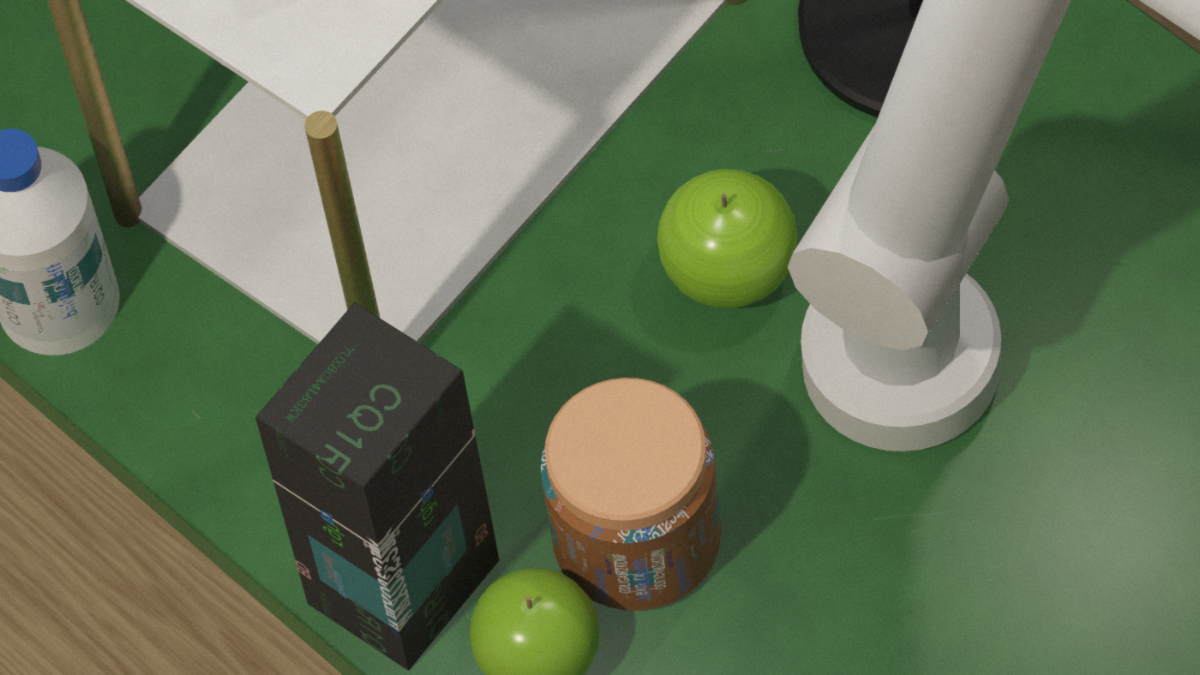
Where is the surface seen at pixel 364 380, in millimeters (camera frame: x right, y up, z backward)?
(-112, -21, -2217)

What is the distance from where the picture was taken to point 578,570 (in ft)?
7.720

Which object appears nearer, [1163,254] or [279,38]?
[279,38]

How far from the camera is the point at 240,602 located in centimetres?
324.7

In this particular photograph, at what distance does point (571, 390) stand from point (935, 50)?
0.420m

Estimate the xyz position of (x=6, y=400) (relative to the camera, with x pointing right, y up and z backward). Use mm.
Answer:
(-426, -45, -3338)

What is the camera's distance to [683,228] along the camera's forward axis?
2.414 m

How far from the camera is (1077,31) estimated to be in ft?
8.298

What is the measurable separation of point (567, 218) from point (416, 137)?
97 mm

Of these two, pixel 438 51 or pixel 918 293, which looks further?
pixel 438 51

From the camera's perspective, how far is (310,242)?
249.0 cm

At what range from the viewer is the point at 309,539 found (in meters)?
2.304

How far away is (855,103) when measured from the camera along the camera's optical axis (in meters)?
2.506

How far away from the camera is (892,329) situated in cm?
230.4

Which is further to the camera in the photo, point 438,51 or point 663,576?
point 438,51

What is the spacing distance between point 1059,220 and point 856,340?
165 millimetres

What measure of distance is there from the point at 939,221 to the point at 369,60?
0.285 meters

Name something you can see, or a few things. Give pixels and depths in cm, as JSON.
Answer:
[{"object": "box", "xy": [381, 484], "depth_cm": 220.6}]
